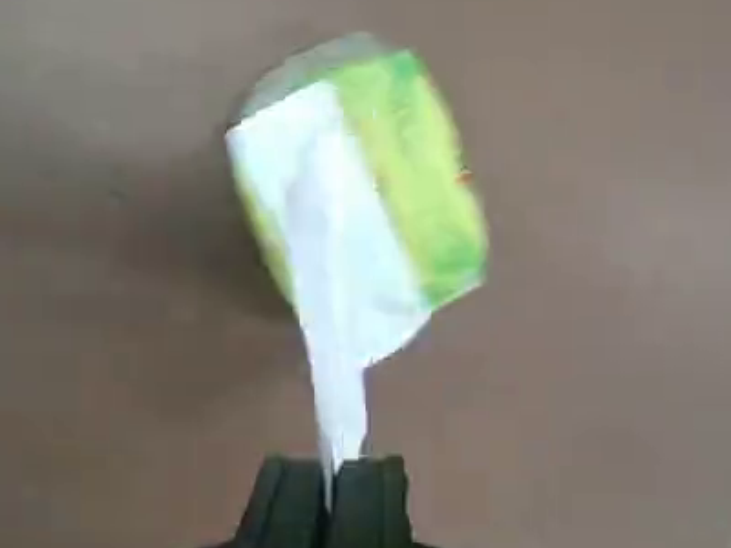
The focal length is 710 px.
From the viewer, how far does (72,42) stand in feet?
1.075

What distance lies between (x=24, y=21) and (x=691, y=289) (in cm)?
44.0

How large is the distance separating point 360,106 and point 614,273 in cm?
23.0

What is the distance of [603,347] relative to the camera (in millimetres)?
479

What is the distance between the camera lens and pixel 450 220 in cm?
37.5

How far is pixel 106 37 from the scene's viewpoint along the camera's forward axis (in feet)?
1.090

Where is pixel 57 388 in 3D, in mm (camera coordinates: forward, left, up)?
(363, 157, -58)

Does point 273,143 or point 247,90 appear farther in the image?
point 247,90

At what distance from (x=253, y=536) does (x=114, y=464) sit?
299 mm

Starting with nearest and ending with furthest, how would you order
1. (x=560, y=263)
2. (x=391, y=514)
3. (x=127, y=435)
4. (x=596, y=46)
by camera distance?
(x=391, y=514), (x=127, y=435), (x=596, y=46), (x=560, y=263)

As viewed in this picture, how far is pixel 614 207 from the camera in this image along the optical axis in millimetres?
454

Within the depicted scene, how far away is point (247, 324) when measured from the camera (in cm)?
38.9

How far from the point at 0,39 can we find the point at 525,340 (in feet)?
1.100

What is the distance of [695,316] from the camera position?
1.644 feet

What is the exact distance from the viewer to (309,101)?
1.035ft

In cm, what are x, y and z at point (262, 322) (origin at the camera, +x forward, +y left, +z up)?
(39.2, 5.7, -2.7)

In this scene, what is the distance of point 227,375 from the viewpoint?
0.392m

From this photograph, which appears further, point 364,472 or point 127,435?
point 127,435

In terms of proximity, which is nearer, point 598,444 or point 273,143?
point 273,143

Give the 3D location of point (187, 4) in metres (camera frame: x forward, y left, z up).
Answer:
(0.340, 0.086, 0.130)

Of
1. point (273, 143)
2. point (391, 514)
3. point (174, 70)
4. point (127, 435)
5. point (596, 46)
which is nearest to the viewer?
point (391, 514)

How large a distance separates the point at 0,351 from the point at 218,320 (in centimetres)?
10.6

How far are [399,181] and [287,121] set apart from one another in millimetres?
67
